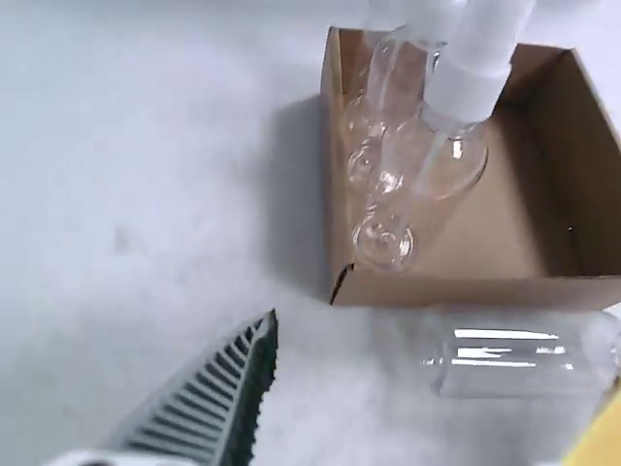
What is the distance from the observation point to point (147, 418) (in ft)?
0.28

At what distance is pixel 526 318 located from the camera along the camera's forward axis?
23.9 centimetres

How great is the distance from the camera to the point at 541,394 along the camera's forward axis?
0.23m

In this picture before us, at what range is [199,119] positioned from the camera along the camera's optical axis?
0.29 m

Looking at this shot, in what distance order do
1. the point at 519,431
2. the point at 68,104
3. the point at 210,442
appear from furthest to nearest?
1. the point at 68,104
2. the point at 519,431
3. the point at 210,442

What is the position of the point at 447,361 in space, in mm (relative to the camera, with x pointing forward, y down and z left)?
(227, 64, -71)

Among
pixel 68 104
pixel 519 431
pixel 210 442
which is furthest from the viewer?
pixel 68 104

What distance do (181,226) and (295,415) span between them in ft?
0.40

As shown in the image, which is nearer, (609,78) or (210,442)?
(210,442)

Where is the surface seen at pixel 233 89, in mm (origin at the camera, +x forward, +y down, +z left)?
(304, -103, 54)

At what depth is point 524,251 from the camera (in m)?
0.27

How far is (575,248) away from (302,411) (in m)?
0.20

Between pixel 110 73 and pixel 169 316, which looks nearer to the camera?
pixel 169 316

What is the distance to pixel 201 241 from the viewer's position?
0.816 ft

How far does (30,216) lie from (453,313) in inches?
9.51

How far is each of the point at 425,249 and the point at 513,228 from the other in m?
0.06

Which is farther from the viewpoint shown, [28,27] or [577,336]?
[28,27]

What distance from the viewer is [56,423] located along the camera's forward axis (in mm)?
204

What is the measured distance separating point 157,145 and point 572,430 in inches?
11.10

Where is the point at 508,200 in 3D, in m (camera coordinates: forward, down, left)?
(0.291, -0.025, -0.131)

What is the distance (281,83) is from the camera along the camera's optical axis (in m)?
0.31

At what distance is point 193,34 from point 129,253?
179 mm

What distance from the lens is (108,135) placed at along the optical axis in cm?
27.9
